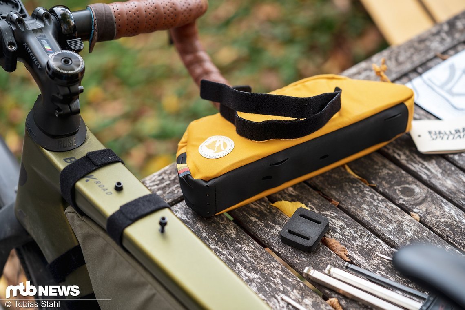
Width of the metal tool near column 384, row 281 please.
6 millimetres

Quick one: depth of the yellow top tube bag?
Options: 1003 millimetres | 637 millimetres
637 millimetres

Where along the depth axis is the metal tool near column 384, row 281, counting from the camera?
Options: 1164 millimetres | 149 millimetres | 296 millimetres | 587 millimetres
587 millimetres

